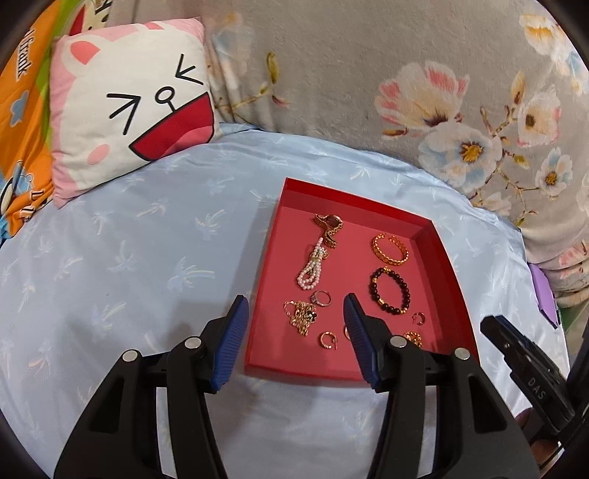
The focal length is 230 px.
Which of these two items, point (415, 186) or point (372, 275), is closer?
point (372, 275)

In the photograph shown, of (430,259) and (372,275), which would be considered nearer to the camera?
(372,275)

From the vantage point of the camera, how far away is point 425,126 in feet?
1.267

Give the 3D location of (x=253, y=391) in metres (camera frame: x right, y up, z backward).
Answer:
(-0.035, -0.128, -0.158)

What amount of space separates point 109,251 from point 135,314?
9.7cm

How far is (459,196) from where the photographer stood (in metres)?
0.459

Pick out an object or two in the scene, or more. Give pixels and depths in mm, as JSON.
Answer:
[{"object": "cat-face pillow", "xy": [125, 111], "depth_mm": 238}, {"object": "pale blue bed sheet", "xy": [129, 258], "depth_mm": 210}, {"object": "floral blanket", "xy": [368, 74], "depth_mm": 335}]

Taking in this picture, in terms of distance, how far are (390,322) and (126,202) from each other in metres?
0.392

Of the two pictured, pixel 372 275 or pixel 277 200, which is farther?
pixel 277 200

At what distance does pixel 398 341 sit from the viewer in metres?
0.072

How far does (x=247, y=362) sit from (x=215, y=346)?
7.1 cm

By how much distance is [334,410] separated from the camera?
0.157 metres

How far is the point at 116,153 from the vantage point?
0.847 feet

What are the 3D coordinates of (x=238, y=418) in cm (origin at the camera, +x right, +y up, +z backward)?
(-4.5, -14.5, -13.7)

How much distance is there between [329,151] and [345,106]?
0.108 metres

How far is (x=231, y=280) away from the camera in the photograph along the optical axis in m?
0.229

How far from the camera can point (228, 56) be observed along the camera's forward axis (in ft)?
1.172

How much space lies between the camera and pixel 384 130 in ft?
1.399
